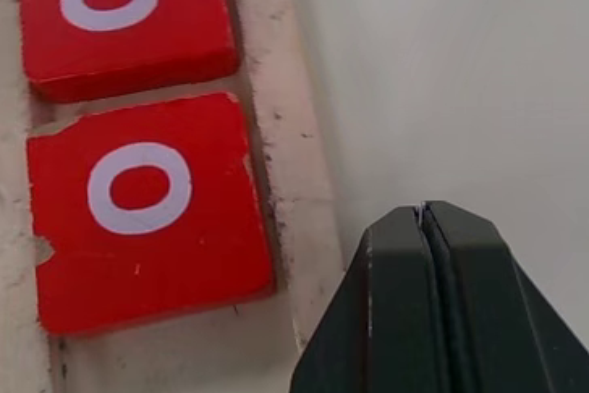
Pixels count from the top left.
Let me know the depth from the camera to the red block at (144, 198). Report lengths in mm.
93 millimeters
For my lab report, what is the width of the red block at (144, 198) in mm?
31 millimeters
